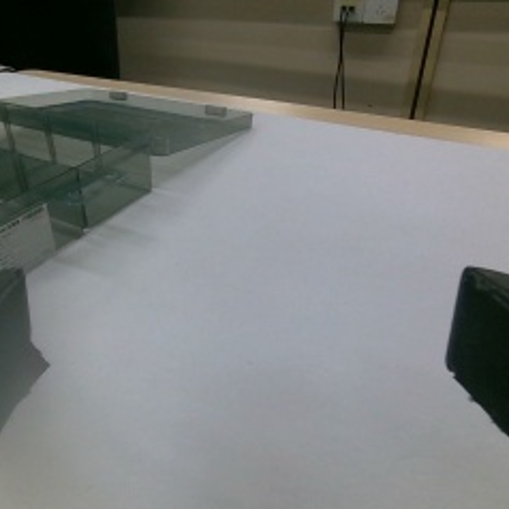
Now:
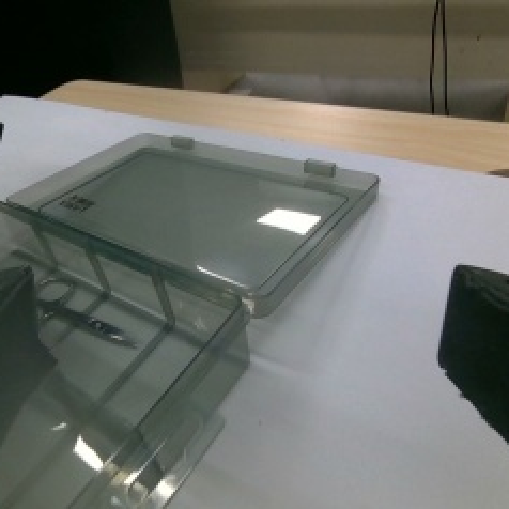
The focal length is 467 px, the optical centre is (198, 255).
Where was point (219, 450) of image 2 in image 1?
[126, 223]
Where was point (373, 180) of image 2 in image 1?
[248, 115]
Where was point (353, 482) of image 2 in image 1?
[208, 231]
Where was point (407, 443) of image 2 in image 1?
[242, 218]
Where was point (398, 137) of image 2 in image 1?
[277, 113]
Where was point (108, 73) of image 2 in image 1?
hidden
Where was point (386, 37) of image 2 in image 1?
[299, 95]
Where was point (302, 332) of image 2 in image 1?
[189, 180]
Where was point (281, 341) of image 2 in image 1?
[174, 183]
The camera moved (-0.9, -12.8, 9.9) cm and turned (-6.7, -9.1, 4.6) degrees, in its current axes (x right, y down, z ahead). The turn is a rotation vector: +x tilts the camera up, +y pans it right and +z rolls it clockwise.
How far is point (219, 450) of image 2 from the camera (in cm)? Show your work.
In image 1: (126, 223)
Lens distortion: small
Without the rotation = (126, 223) rotated by (6.7, 9.1, -4.6) degrees = (196, 171)
Parallax in y = 171 − 450 = -279 px
Pixels from centre = 171 − 255 = -84 px
Depth = (focal length × move down − pixels from centre × move ahead) ÷ parallax = (467 × (-12.8) − (-84) × 9.9) ÷ (-279) = (-5977.6 − (-831.6)) ÷ (-279) = -5146 ÷ (-279) = 18.4 cm
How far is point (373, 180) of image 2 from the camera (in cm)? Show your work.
In image 1: (248, 115)
Lens distortion: small
Without the rotation = (248, 115) rotated by (6.7, 9.1, -4.6) degrees = (314, 41)
Parallax in y = 41 − 180 = -139 px
Pixels from centre = 41 − 255 = -214 px
Depth = (focal length × move down − pixels from centre × move ahead) ÷ parallax = (467 × (-12.8) − (-214) × 9.9) ÷ (-139) = (-5977.6 − (-2118.6)) ÷ (-139) = -3859 ÷ (-139) = 27.8 cm
